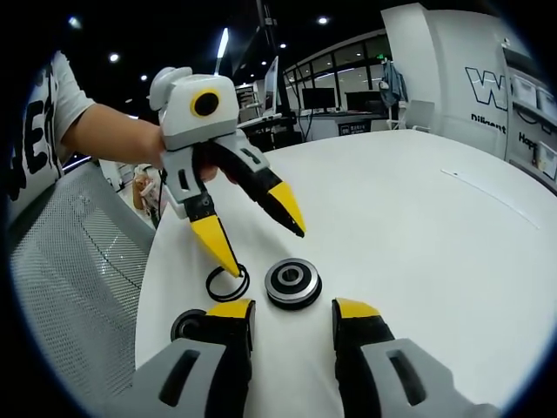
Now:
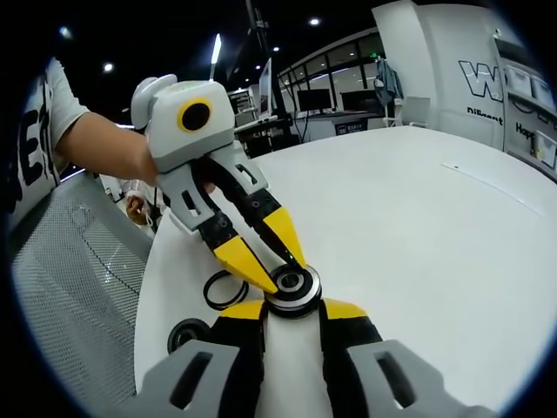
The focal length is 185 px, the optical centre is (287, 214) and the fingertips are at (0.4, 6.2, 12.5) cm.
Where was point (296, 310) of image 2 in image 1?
[294, 302]
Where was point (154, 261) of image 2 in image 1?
[157, 251]
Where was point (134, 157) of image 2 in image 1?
[143, 141]
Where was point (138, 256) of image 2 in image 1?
[138, 245]
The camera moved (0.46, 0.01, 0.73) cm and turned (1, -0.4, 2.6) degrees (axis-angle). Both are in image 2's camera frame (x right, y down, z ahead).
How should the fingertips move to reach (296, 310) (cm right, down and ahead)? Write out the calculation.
Same point in image 1: (294, 302)
Lens distortion: small
With the camera's turn undone = (294, 302) rotated by (-1, 0.4, -2.6) degrees = (299, 306)
Parallax in y = 306 − 310 = -4 px, too small to triangulate
Depth by eye ≈ 11.1 cm
Right of the camera ≈ 0.6 cm
Down from the camera ≈ 6.4 cm
Offset = (right, down, depth) − fingertips = (0.6, 6.4, 11.1) − (0.4, 6.2, 12.5) = (0.2, 0.2, -1.4) cm
Between the fingers? yes
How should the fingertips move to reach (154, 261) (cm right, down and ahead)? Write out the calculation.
Same point in image 1: (157, 251)
Lens distortion: too large to triangulate
Depth by eye ≈ 20.5 cm
Right of the camera ≈ -18.8 cm
Down from the camera ≈ 6.7 cm
Offset = (right, down, depth) − fingertips = (-18.8, 6.7, 20.5) − (0.4, 6.2, 12.5) = (-19.2, 0.5, 8.0) cm
Between the fingers? no
